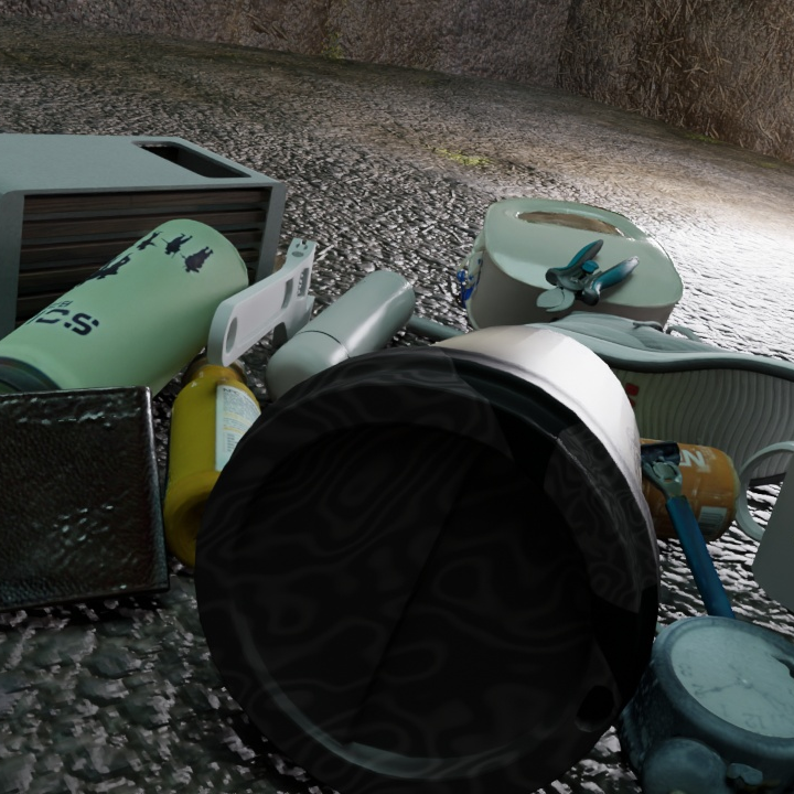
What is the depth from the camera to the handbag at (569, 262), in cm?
94.2
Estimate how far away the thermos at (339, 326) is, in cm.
75.9
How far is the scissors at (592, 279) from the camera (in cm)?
83.3
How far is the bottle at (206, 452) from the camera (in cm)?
56.6
